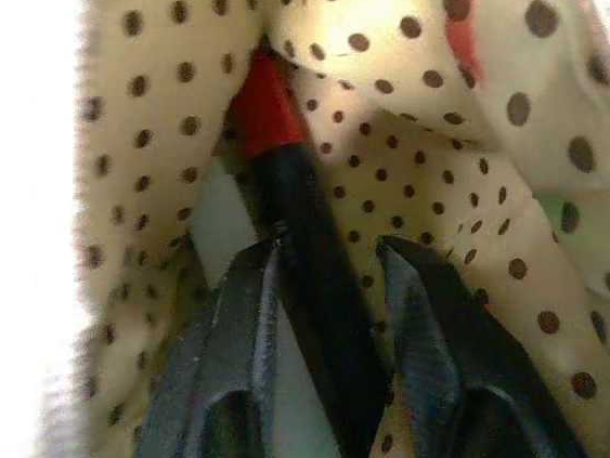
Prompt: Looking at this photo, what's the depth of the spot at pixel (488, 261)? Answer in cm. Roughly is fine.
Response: 9

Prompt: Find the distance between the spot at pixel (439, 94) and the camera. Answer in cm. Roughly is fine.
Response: 8

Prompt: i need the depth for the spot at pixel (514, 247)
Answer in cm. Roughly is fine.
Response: 8

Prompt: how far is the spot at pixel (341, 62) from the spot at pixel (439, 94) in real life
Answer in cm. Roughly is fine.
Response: 2

